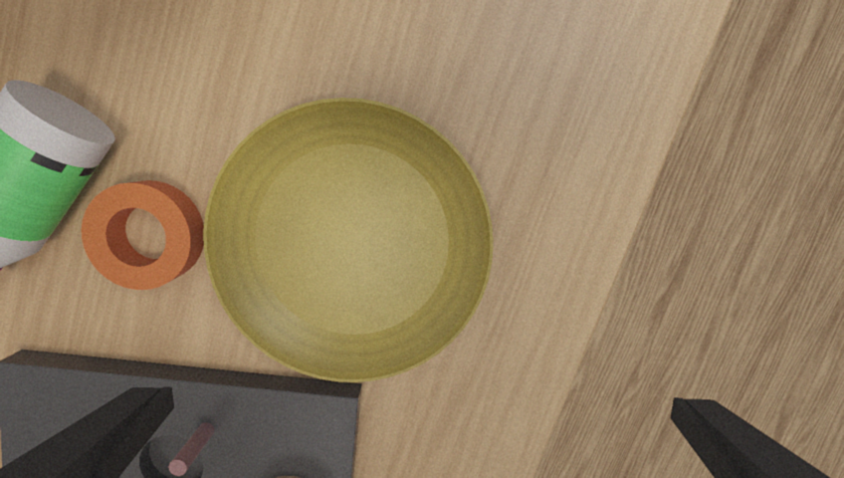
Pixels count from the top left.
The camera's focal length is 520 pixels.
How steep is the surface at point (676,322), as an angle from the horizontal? 0 deg.
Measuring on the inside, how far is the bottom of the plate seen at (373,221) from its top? 1.3 cm.
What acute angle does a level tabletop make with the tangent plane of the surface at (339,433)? 0 deg.
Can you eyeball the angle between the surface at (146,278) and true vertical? 90 deg.
